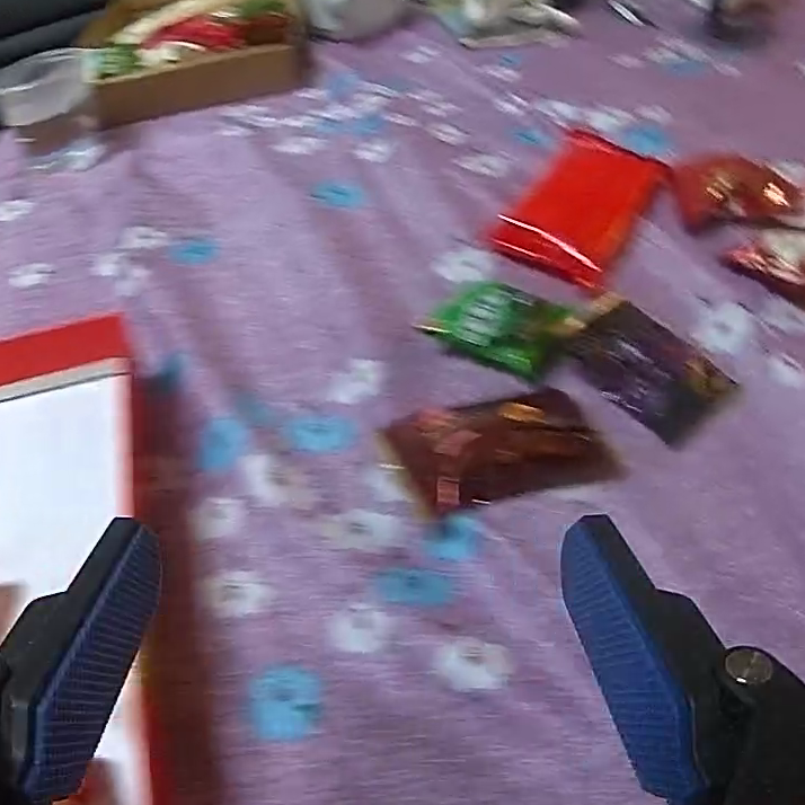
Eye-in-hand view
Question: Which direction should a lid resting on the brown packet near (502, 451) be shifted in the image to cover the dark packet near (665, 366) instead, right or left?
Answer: right

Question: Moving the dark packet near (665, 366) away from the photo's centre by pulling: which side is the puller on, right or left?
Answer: right

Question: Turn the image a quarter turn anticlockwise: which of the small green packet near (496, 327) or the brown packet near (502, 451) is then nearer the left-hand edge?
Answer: the small green packet

